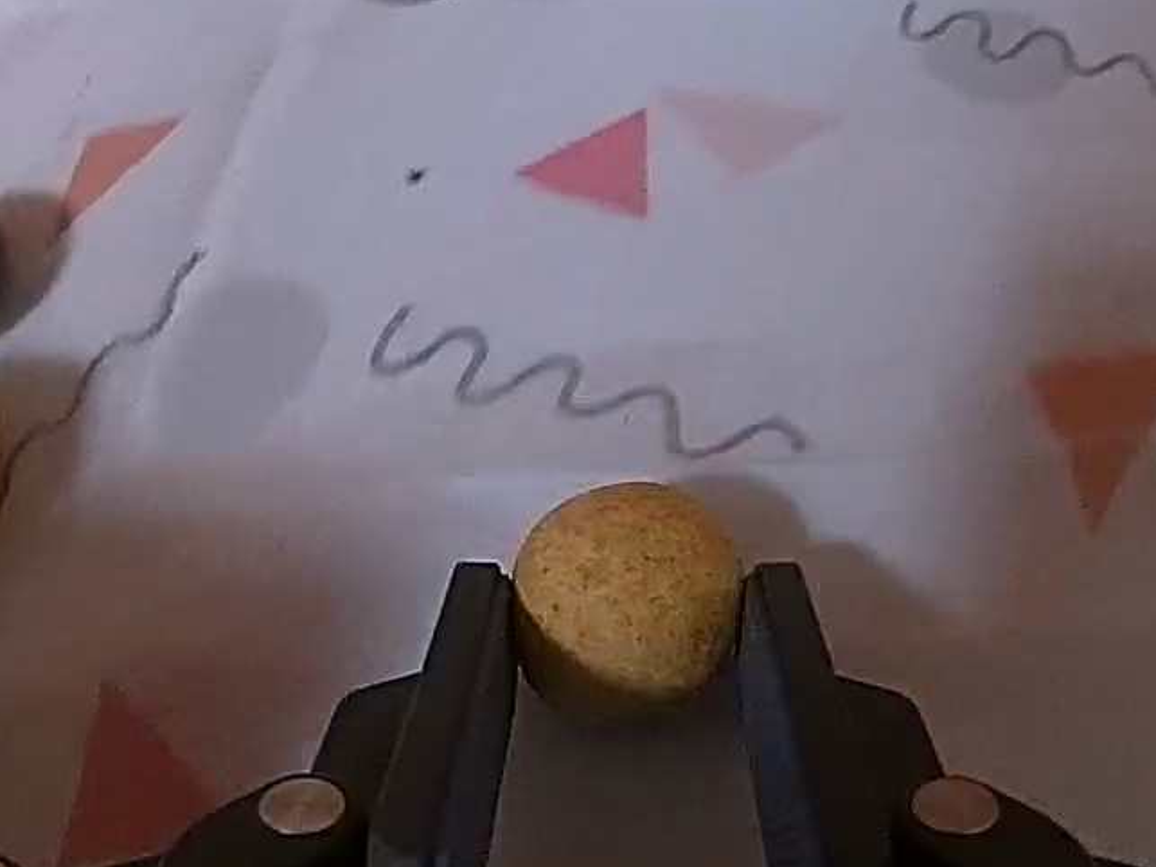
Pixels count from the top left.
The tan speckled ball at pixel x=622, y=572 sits 11 centimetres from the camera.
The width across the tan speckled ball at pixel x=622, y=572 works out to 2 centimetres.
